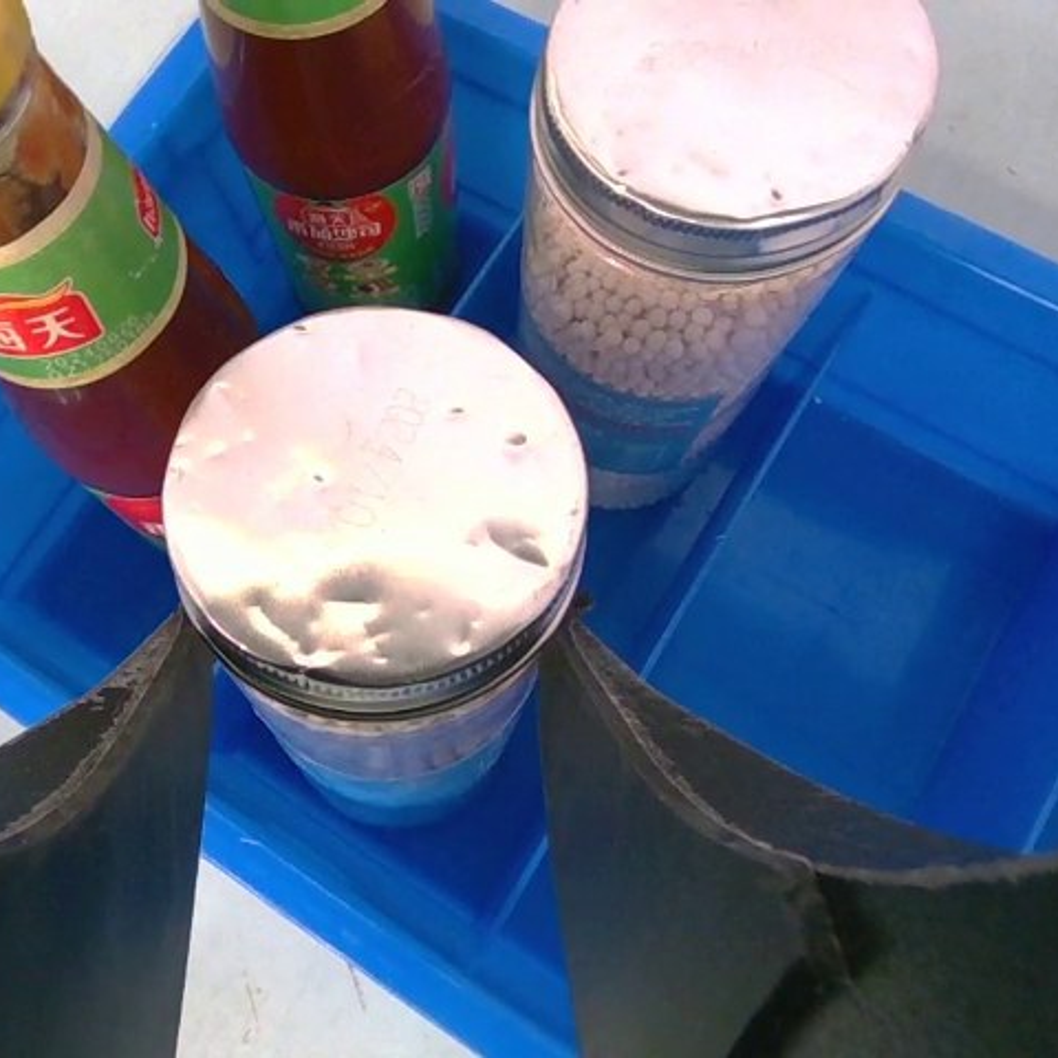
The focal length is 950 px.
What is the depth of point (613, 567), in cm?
27.2
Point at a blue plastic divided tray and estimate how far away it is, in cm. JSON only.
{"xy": [968, 589], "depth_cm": 26.1}
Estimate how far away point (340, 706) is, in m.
0.121
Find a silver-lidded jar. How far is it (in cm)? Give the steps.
Location: (378, 479)
Endpoints: (228, 671), (565, 412)
Size in the image = sqrt((565 - 228)^2 + (671 - 412)^2) = 425 px
Physical size ≈ 5.6 cm
Distance = focal length * physical size / size in the image = 950 * 5.6 / 425 = 12.5 cm
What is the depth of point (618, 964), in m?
0.097
